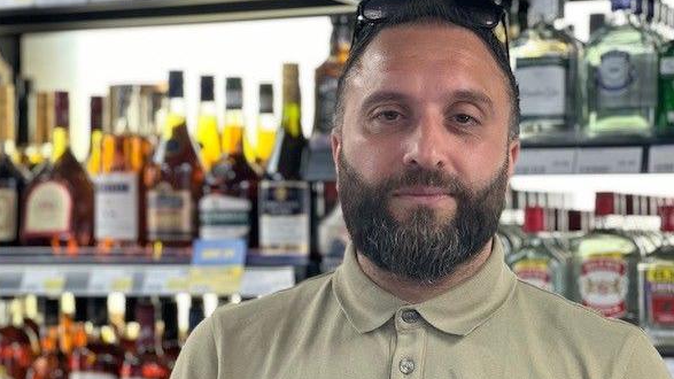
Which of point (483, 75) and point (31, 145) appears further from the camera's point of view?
point (31, 145)

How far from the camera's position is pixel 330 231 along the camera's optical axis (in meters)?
2.67

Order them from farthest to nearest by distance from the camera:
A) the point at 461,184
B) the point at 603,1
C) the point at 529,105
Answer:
the point at 603,1
the point at 529,105
the point at 461,184

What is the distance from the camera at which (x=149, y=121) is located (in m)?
3.11

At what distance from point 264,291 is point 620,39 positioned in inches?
34.3

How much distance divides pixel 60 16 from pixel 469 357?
2.35 meters

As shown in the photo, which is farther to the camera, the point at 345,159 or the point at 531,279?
the point at 531,279

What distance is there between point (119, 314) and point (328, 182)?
2.69 feet

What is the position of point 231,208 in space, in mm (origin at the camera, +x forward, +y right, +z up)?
(2714, -231, -41)

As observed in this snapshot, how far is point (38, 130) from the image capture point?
10.2 feet

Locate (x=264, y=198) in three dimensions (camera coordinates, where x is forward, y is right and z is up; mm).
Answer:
(2638, -154, -18)

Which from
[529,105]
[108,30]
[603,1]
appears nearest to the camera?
[529,105]

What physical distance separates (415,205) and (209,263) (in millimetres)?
1358

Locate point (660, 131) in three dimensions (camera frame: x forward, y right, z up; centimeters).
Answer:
(237, 62, 11)

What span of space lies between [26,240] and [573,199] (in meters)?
1.32

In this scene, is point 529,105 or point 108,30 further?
point 108,30

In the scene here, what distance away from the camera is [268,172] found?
2913 mm

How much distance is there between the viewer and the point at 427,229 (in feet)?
4.32

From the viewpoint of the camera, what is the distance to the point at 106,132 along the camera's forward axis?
10.2ft

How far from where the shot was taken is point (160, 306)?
2937mm

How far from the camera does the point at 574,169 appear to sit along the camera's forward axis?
7.48 feet

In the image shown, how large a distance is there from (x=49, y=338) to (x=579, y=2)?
150 centimetres

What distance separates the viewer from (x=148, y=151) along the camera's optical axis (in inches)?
122
